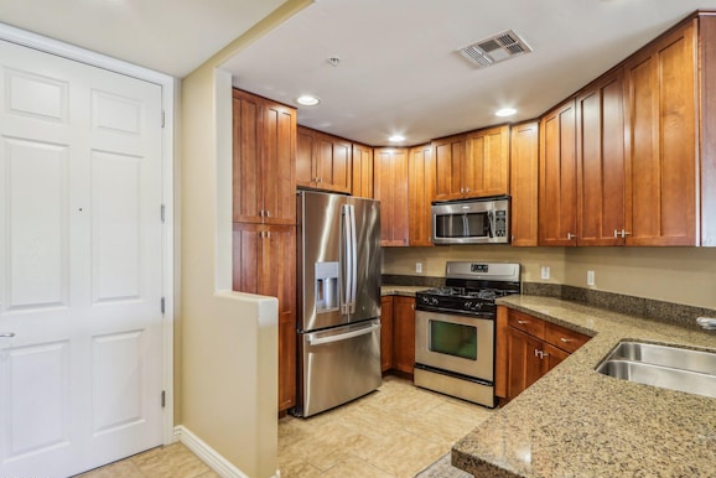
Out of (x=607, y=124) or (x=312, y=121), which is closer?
(x=607, y=124)

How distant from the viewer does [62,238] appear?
2.17 m

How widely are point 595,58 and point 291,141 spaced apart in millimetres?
2008

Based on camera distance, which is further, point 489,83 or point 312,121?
point 312,121

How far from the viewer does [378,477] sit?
218cm

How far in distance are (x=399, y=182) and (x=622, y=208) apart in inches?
85.2

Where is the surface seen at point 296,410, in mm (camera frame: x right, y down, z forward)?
(-476, 1336, 2955)

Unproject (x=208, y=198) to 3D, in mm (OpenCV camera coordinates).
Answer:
(-921, -247, 2364)

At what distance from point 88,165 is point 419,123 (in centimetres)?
243

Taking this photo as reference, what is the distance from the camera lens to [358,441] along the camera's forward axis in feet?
8.49

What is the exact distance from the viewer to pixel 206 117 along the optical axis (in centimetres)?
241

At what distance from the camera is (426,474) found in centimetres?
220

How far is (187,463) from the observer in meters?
2.31

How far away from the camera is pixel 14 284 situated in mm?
2033

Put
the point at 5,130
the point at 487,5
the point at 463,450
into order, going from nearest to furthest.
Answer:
the point at 463,450 < the point at 487,5 < the point at 5,130

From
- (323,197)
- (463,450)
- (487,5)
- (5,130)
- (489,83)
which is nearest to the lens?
(463,450)

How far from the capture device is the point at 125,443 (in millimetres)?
2371

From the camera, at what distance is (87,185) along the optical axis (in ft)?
7.39

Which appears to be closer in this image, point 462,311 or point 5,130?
point 5,130

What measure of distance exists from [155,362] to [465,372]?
2394 mm

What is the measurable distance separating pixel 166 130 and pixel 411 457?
2.66 metres

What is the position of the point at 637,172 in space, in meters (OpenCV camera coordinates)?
(1.51, -0.36, 2.07)

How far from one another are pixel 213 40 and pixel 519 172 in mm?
2481
